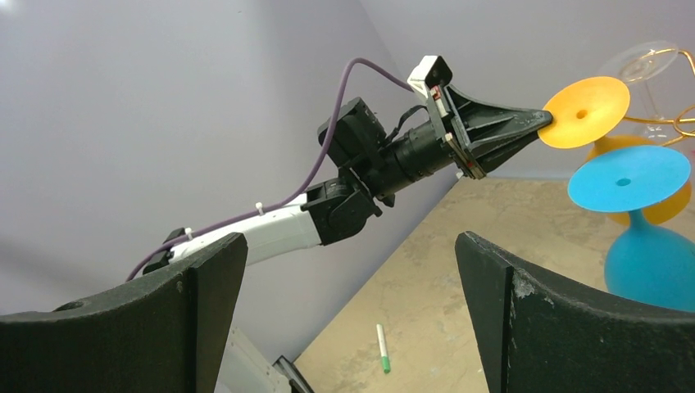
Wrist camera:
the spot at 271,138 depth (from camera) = 83 cm.
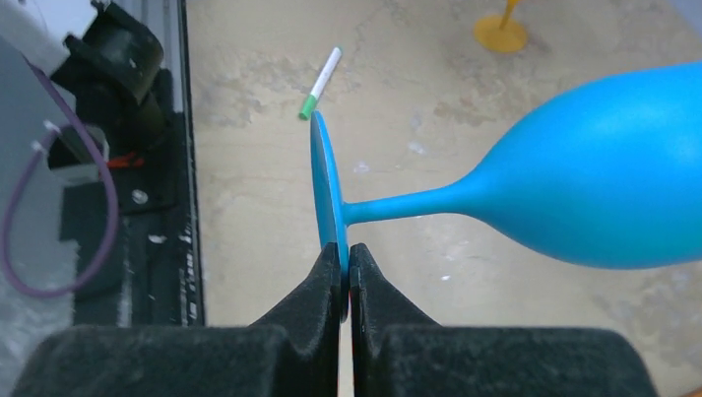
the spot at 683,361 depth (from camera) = 38 cm.
